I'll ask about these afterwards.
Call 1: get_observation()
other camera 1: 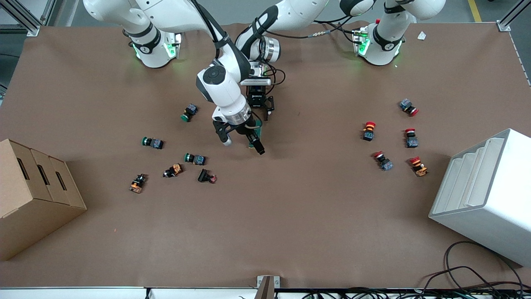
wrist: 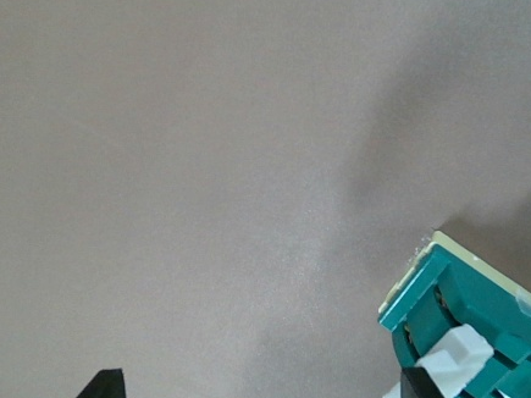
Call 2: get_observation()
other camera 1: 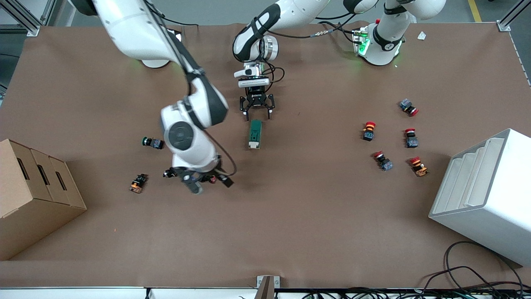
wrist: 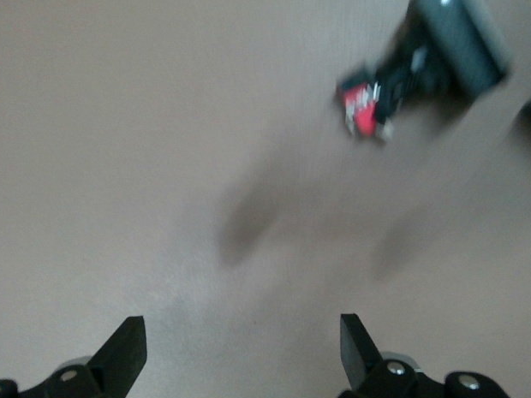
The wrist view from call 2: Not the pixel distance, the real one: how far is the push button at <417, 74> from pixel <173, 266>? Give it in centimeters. 16.2
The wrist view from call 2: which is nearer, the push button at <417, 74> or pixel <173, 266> push button at <417, 74>
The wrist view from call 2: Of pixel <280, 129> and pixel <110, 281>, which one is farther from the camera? pixel <110, 281>
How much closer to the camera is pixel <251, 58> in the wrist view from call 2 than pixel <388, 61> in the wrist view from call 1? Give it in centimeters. 2.6
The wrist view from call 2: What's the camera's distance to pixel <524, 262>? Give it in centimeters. 16.6
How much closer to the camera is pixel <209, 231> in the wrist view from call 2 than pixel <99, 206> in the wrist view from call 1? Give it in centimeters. 9.7
